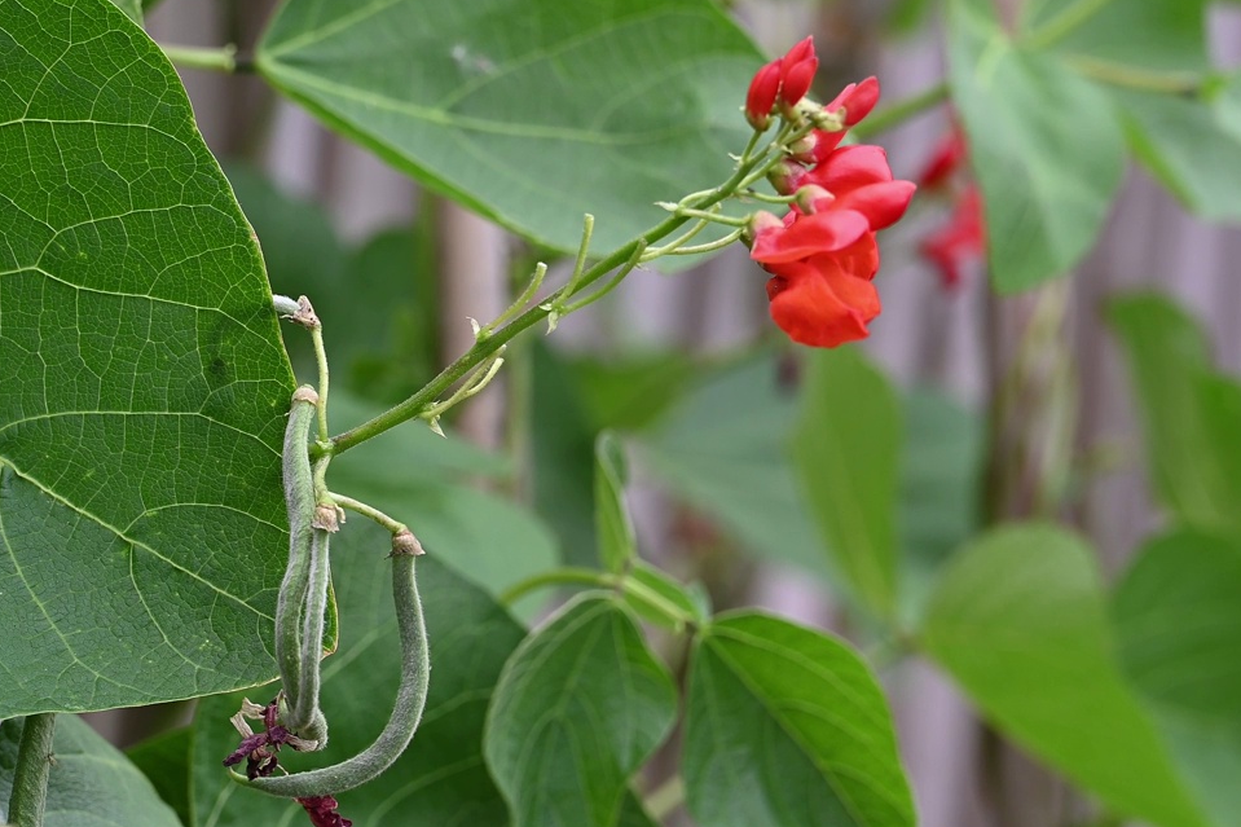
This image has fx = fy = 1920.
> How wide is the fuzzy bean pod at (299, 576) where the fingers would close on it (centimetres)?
0.6 centimetres.
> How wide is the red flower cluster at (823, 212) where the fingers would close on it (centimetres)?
2.4 centimetres.
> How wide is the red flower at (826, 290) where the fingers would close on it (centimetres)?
2.0 centimetres.
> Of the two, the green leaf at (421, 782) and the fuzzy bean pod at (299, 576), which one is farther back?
The green leaf.
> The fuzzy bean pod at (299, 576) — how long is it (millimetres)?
52 millimetres.
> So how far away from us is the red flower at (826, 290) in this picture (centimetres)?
30.1 centimetres.
